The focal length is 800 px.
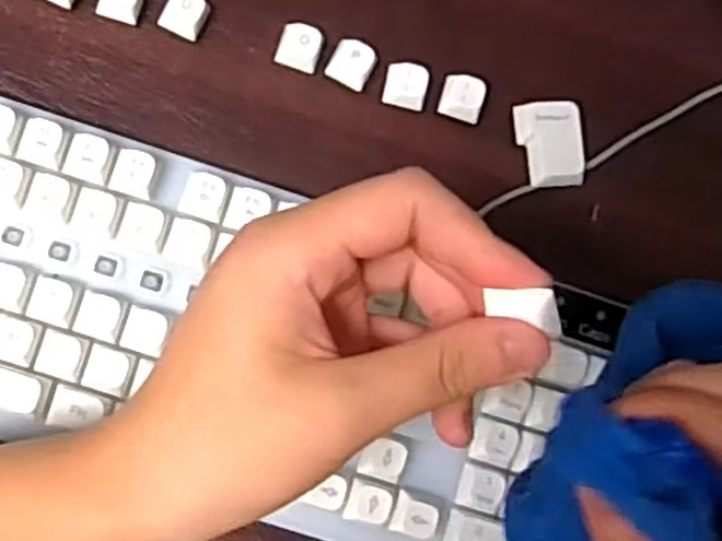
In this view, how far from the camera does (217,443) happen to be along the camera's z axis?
19.6 centimetres

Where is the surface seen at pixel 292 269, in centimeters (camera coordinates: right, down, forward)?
(-1.8, 0.0, 19.8)

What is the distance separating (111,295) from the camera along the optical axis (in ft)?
0.98

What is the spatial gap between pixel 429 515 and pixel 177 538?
14.0 centimetres

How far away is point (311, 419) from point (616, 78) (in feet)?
0.89

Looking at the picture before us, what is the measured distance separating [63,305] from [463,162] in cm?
18.3

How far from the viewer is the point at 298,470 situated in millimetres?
200

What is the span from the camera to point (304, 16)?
0.36 meters

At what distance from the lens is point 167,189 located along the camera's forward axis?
1.031 ft

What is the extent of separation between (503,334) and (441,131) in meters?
0.18

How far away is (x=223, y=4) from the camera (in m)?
0.35

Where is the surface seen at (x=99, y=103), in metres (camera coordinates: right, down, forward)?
(-0.112, -0.071, 0.332)

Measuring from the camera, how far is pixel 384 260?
244 millimetres

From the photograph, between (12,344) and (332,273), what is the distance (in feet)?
0.49

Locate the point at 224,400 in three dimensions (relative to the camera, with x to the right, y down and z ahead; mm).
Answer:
(-34, 33, 196)

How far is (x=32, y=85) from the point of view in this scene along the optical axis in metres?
0.32

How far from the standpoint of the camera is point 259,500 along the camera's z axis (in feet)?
0.66

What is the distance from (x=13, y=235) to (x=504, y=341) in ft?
0.64
